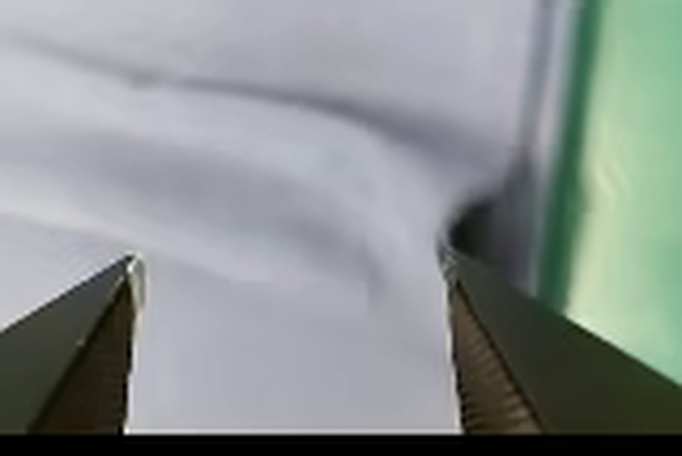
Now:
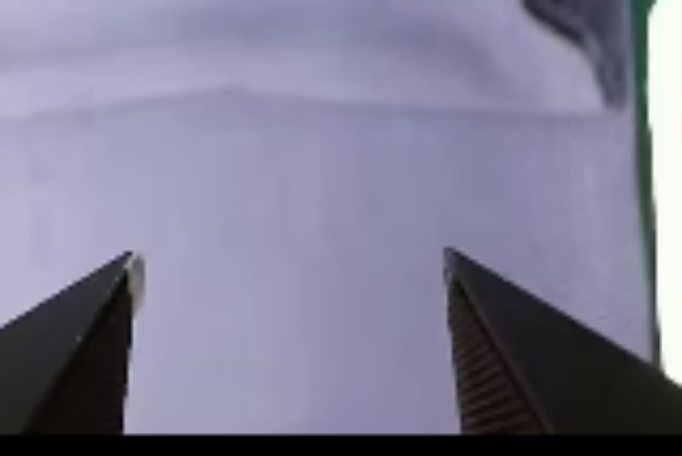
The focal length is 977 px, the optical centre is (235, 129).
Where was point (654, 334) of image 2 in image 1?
out of view
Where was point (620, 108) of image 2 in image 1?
hidden
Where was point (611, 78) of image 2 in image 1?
hidden
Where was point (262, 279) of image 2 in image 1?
hidden
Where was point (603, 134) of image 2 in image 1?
hidden
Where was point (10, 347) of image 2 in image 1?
on the gripper
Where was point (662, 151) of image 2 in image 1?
hidden
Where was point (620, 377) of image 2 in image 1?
on the gripper
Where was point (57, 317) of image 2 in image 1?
on the gripper
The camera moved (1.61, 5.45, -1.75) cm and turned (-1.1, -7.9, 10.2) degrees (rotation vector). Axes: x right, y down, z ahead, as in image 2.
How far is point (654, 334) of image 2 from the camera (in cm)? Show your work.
Match in image 1: out of view, so can't triangulate
Depth by eye ≈ 28.8 cm
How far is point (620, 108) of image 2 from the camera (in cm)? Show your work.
Match in image 1: hidden, so can't triangulate
Depth by eye ≈ 28.9 cm
